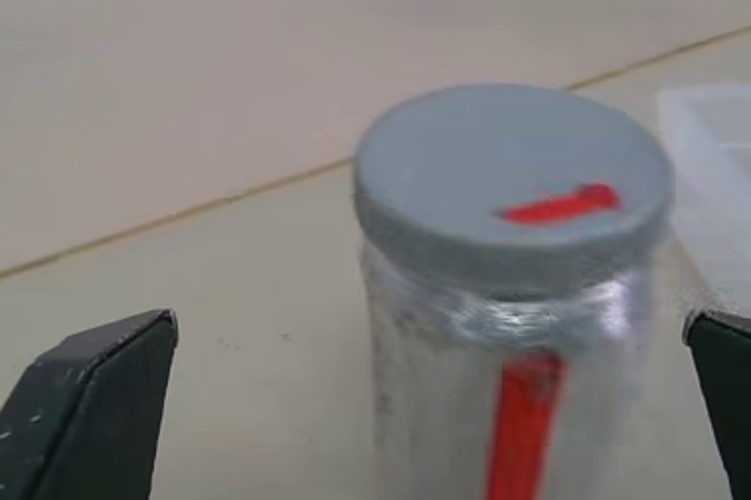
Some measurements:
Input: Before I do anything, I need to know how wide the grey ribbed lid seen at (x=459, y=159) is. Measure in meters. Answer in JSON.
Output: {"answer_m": 0.05}
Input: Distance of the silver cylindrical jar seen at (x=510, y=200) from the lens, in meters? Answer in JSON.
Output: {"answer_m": 0.12}
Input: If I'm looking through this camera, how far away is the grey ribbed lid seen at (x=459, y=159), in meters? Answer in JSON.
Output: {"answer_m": 0.13}
